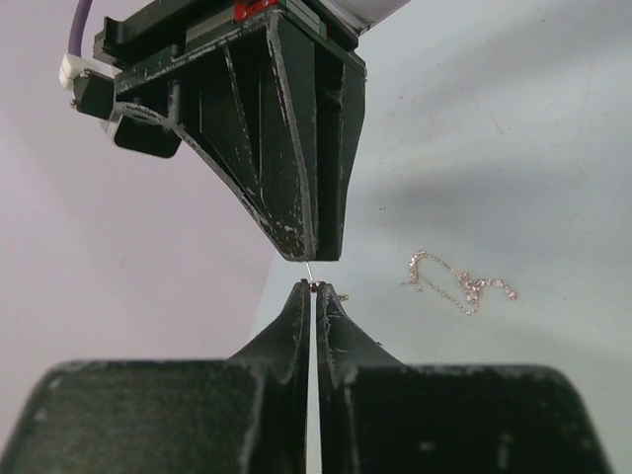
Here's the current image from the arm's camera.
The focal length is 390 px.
Q: Find the depth of pixel column 236, row 123.
A) 31.4 cm
B) 15.6 cm
C) 63.2 cm
A: B
Q: Distance, pixel column 24, row 339 to pixel column 313, row 243?
A) 54.5 cm
B) 108.4 cm
C) 27.4 cm
D) 215.5 cm
A: A
Q: When you look at this picture and think about how far things are from the camera, which would you say is nearer, pixel column 313, row 243 or pixel column 616, row 352?
A) pixel column 313, row 243
B) pixel column 616, row 352
A: A
Q: Would you say pixel column 371, row 193 sits under 70 cm away from the camera?
A) No
B) Yes
A: B
Q: Could you work out the distance between pixel column 616, row 352 and pixel column 293, row 223?
A) 38.2 cm
B) 21.4 cm
A: B
Q: If you stretched a string from pixel column 236, row 123 straight to pixel column 557, row 197, how long would it be?
A) 66.3 cm
B) 109.2 cm
C) 24.5 cm
D) 40.3 cm
A: C
Q: Tell me whether pixel column 24, row 339 is closer to the camera than pixel column 557, row 197.
A) Yes
B) No
A: B
